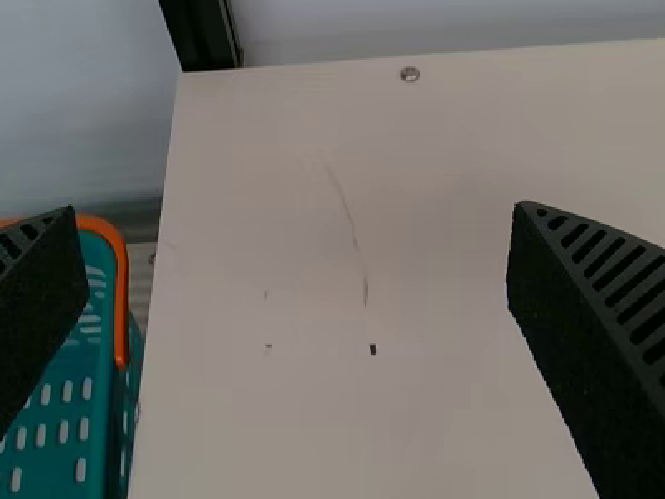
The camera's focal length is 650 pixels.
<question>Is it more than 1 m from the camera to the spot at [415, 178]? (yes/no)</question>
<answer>no</answer>
